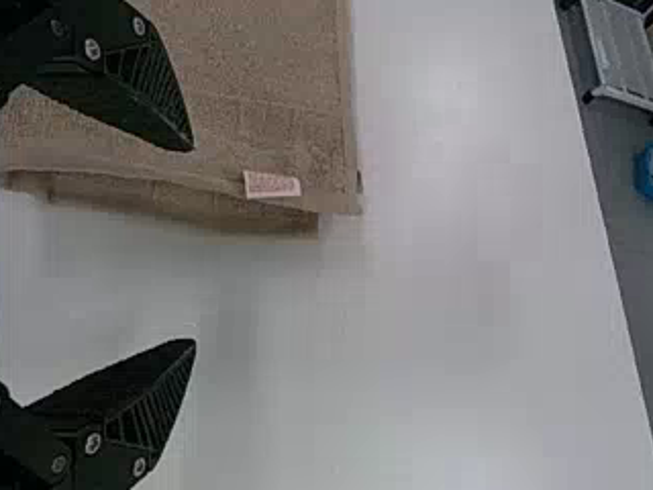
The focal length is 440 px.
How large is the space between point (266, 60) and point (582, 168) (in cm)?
26.6

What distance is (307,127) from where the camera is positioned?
0.277 metres

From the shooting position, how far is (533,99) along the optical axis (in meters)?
0.361

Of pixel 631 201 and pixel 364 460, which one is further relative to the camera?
pixel 631 201

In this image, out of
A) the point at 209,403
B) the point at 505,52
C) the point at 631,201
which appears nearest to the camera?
the point at 209,403

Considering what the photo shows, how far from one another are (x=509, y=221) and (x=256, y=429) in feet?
0.711

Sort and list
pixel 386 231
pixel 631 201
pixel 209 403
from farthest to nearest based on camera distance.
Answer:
pixel 631 201
pixel 386 231
pixel 209 403

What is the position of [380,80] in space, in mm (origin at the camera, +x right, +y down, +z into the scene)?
(39, -118, 314)

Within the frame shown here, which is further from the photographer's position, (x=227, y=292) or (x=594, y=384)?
(x=594, y=384)

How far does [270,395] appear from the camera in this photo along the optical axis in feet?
0.733

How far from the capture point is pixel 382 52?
32.4 cm

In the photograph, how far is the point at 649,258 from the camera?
154.0cm

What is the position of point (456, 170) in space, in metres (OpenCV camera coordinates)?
(0.092, -0.053, 0.309)

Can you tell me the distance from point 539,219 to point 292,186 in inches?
7.47

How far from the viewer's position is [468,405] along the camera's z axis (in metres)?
0.254

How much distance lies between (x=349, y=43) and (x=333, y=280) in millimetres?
174

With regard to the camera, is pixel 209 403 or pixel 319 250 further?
pixel 319 250

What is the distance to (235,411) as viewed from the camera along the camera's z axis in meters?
0.216

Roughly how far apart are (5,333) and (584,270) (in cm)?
35.1

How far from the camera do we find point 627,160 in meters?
1.669

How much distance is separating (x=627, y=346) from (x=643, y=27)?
226.0cm

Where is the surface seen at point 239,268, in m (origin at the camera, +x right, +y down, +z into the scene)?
(-0.045, 0.012, 0.239)

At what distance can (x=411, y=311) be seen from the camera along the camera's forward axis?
0.262 m
